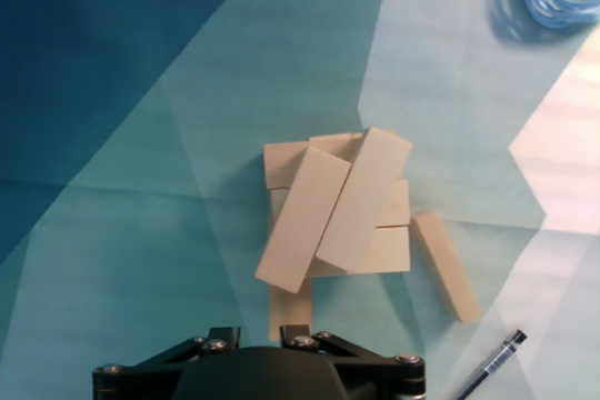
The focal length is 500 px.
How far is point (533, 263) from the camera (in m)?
0.354
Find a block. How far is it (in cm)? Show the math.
Position in the image: (429, 233)
Edge pixels: (419, 213), (470, 320)
Span in pixels = sqrt((470 - 419)^2 + (320 - 213)^2) = 119 px
Actual span: about 7.7 cm
Distance = focal length * actual span / span in pixels = 500 * 7.7 / 119 = 32.4 cm
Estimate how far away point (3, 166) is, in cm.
34.6
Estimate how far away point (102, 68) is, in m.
0.345
